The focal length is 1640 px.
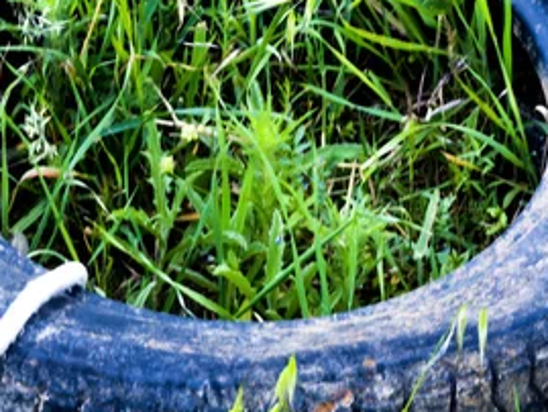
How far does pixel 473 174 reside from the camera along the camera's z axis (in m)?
2.75

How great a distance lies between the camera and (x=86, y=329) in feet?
7.09

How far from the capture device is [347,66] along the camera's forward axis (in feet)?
8.89

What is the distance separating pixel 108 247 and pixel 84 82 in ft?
0.93

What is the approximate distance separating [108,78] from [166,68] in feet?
0.33

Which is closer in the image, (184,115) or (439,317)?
(439,317)

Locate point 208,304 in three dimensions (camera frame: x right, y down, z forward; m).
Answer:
(-0.10, 0.15, 2.47)

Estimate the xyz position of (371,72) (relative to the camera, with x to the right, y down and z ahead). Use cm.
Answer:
(17, -23, 286)

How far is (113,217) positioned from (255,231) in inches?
9.1

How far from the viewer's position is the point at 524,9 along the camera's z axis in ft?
8.68

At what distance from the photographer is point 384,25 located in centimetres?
282

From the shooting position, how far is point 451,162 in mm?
2707

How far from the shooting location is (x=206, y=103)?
2.80m

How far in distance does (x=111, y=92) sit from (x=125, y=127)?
0.32ft

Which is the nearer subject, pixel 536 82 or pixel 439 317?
pixel 439 317

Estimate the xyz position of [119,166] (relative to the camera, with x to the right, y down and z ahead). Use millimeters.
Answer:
(-256, -66, 2717)

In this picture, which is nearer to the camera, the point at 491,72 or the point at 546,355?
the point at 546,355

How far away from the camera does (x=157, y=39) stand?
2.80 metres

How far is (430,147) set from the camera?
8.92ft

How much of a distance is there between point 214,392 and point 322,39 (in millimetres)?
856

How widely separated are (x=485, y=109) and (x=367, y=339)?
68cm
